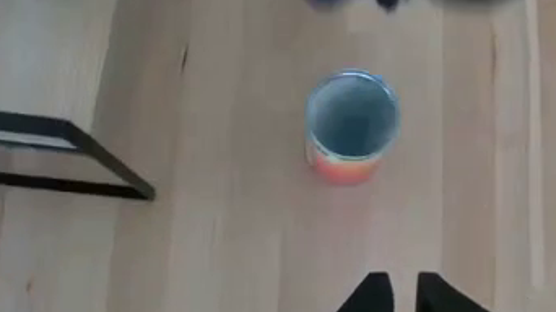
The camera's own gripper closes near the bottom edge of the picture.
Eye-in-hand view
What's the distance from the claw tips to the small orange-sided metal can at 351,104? Approx. 300 millimeters.
